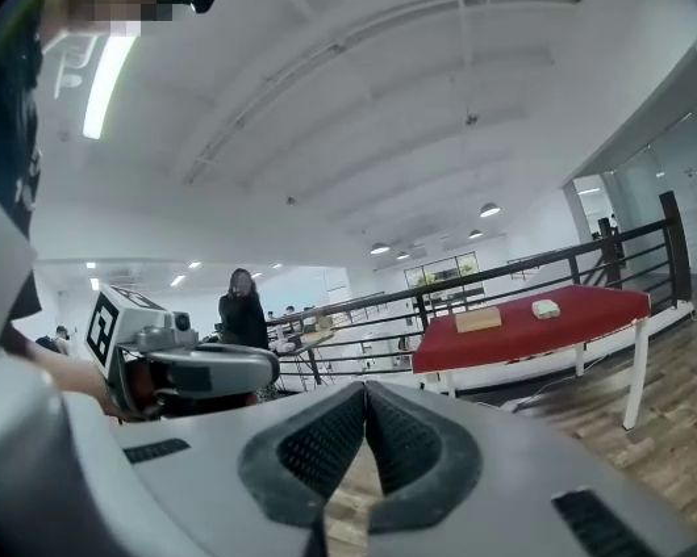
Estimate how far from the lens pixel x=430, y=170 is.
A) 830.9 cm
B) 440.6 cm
B) 440.6 cm
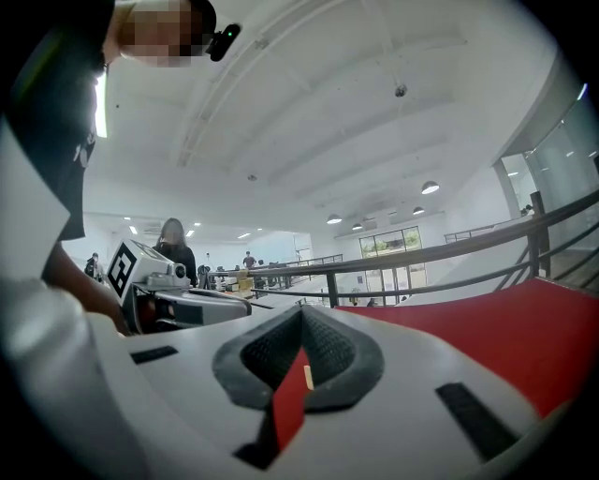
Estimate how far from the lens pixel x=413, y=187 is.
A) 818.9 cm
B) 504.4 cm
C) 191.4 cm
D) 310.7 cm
B) 504.4 cm
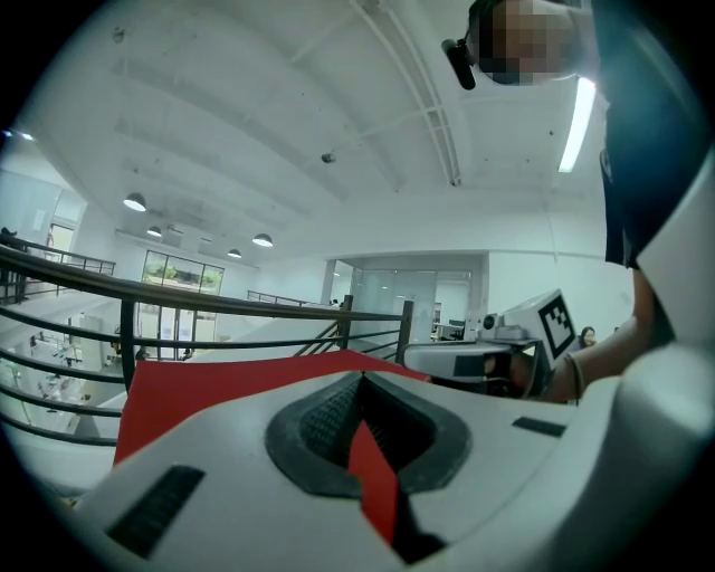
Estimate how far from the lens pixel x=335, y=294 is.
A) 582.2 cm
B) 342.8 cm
A) 582.2 cm
